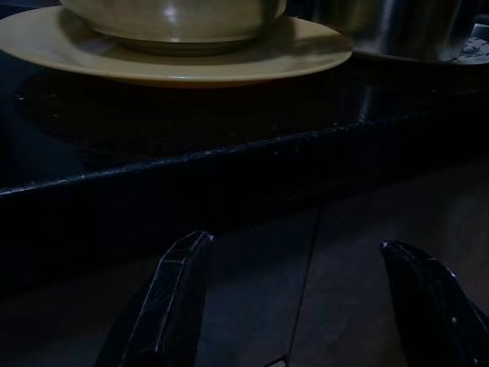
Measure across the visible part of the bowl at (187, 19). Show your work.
True size ~ 12.4 cm
Endpoints: (82, 19), (276, 19)
Apparent size = 276 - 82 = 194 px
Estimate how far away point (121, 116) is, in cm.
18.2
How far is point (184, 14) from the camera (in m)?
0.21
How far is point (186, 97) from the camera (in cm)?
20.8
